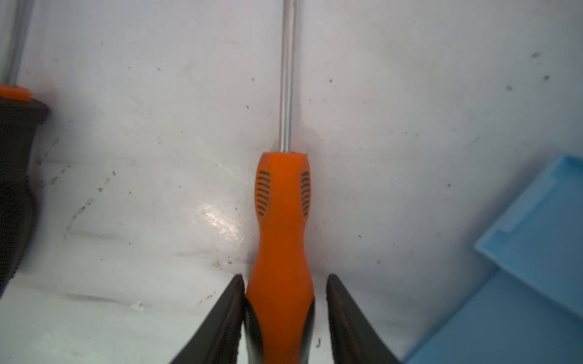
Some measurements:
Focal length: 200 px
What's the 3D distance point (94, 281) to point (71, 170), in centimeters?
5.6 cm
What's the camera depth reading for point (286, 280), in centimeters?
7.6 cm
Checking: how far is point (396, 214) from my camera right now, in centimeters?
9.4 cm
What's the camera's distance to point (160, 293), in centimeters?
10.7 cm
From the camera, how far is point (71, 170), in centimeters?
9.7 cm
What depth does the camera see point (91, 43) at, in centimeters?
8.6 cm
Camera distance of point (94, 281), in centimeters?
10.7 cm
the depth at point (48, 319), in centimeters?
11.3 cm
